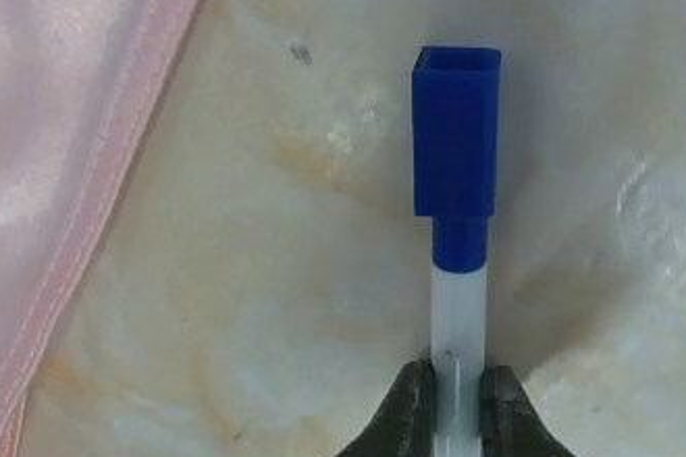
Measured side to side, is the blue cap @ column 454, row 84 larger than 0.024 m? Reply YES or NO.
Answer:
NO.
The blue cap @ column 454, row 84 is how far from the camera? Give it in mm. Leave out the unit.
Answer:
113
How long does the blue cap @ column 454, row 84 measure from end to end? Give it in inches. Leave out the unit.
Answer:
1.4
